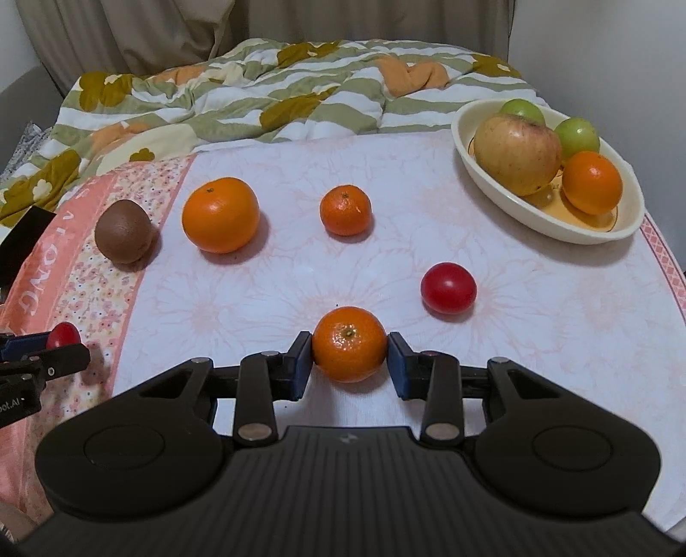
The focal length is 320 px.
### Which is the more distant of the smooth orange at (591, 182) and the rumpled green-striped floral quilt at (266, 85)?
The rumpled green-striped floral quilt sits farther back.

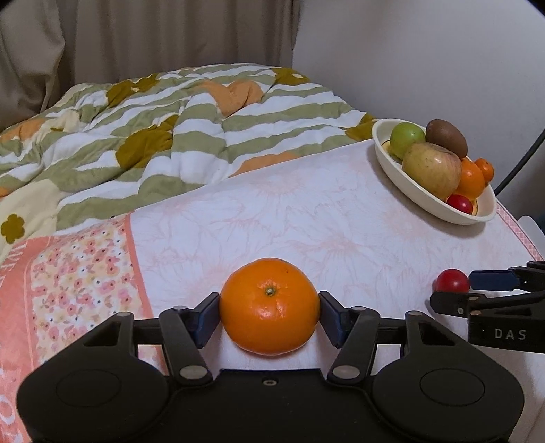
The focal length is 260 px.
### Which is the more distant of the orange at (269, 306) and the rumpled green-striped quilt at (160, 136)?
The rumpled green-striped quilt sits farther back.

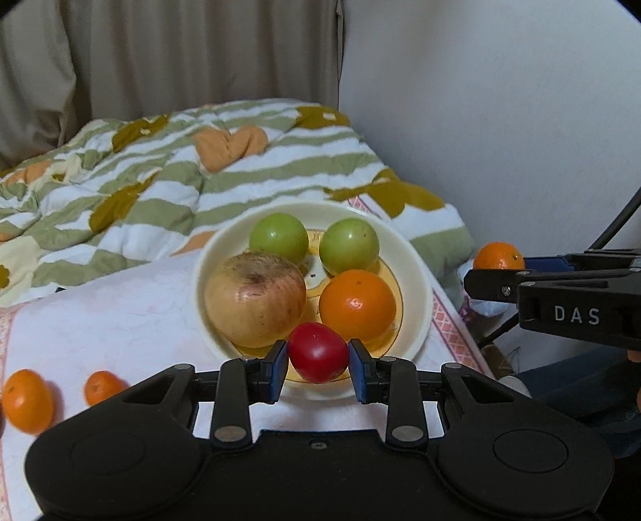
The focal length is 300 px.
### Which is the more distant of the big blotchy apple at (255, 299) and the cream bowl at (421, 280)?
The cream bowl sits farther back.

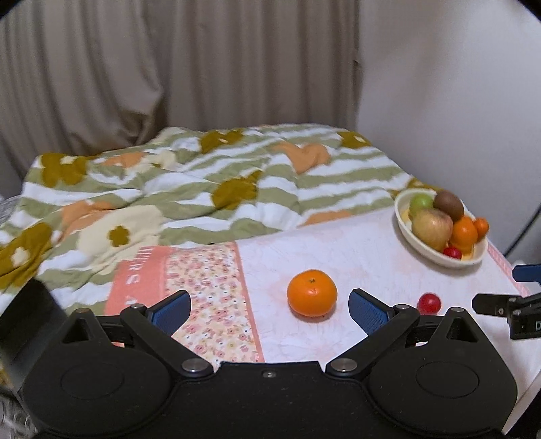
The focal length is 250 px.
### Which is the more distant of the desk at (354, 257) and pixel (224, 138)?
Pixel (224, 138) sits farther back.

